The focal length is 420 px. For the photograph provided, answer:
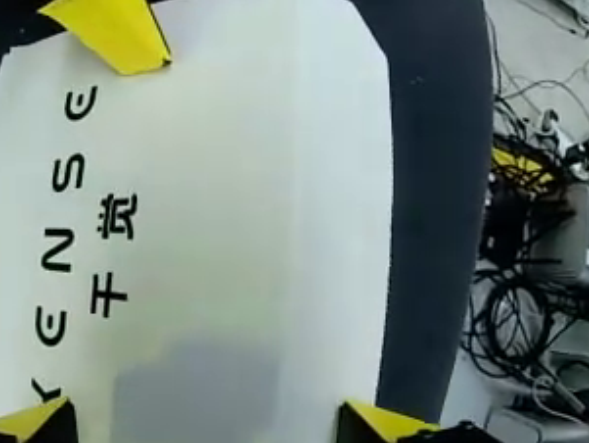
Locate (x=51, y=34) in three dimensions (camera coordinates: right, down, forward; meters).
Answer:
(-0.131, -0.111, 0.189)

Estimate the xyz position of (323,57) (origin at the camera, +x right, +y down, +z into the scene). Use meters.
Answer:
(0.011, -0.051, 0.124)

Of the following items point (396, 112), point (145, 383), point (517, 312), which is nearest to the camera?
point (145, 383)

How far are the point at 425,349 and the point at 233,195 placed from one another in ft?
0.493

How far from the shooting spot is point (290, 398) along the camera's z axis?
98 mm

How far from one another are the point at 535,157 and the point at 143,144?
1.291 m

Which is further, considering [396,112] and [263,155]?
[396,112]

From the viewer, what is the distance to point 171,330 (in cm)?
10.4

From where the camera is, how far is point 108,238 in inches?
4.48

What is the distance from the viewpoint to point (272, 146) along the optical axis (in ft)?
0.364

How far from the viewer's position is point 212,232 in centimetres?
10.6

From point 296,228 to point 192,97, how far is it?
0.173 feet

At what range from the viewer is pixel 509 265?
95.3 cm

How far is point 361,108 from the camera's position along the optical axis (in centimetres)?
14.4

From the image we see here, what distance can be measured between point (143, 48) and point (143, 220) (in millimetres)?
54

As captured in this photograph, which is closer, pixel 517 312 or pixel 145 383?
pixel 145 383

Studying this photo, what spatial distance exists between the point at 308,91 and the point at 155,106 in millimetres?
48

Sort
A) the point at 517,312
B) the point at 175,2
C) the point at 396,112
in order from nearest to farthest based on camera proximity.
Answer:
1. the point at 175,2
2. the point at 396,112
3. the point at 517,312

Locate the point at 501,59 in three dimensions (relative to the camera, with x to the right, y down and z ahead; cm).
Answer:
(72.9, -54.9, 121.1)

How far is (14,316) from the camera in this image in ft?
0.393

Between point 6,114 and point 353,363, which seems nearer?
point 353,363

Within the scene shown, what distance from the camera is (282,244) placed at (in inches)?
4.02

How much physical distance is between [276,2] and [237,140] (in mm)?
49
